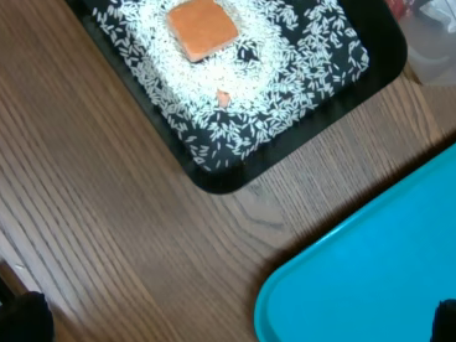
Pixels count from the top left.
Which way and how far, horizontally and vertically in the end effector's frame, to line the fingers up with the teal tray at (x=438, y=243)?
0.175 m to the right, 0.143 m down.

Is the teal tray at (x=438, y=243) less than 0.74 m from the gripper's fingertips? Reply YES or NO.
YES.

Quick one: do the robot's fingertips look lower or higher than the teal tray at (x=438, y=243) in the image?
Lower.

